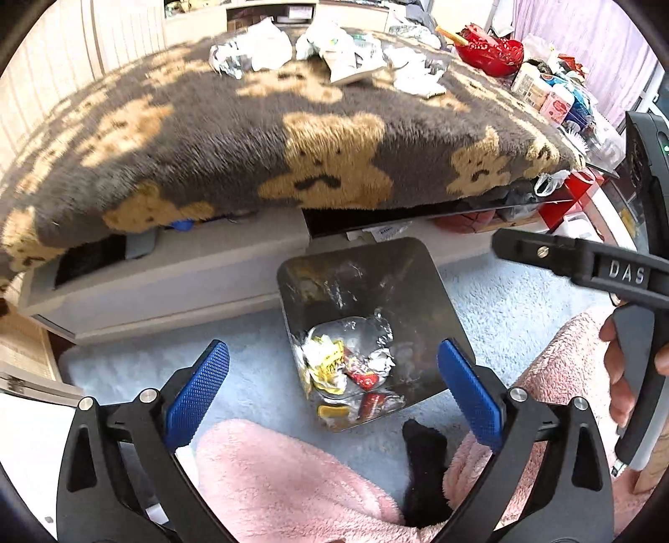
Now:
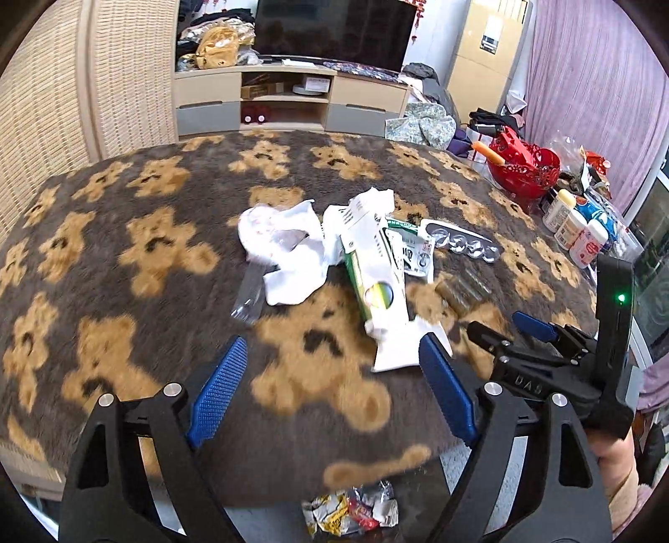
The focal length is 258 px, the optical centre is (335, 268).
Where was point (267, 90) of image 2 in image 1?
[252, 22]
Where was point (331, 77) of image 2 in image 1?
[313, 5]
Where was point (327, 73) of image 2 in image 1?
[309, 2]
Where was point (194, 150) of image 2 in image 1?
[196, 43]
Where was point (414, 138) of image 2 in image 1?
hidden
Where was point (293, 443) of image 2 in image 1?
[262, 107]
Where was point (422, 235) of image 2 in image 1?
[369, 39]
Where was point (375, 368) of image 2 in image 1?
[330, 82]
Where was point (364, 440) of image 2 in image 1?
[320, 105]
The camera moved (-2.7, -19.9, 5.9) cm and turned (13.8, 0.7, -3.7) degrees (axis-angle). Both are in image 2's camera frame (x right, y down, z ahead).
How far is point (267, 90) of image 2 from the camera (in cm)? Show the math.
In image 1: (252, 22)
Lens distortion: too large to triangulate
Depth ≈ 119.8 cm
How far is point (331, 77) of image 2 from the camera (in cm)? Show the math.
In image 1: (313, 5)
Lens distortion: too large to triangulate
Depth ≈ 115.8 cm
